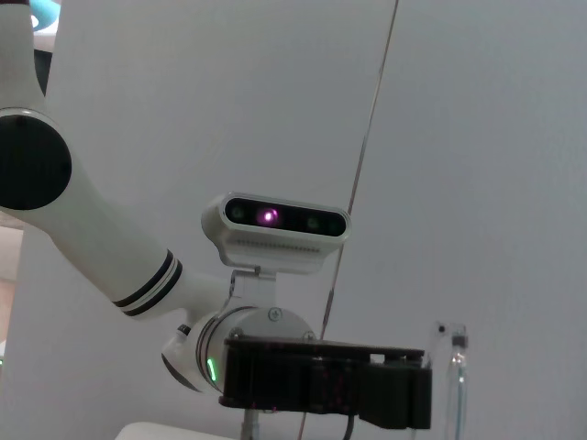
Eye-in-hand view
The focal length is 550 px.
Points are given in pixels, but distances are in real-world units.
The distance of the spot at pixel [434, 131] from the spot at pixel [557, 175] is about 0.161 metres.
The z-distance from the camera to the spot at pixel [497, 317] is 0.705 metres.
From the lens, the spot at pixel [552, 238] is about 0.697 metres away.
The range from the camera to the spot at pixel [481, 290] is 0.702 metres.
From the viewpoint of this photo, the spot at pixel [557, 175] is 0.691 metres away.
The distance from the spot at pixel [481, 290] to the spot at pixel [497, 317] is 0.040 metres.
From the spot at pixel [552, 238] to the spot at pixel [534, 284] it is 0.061 metres.
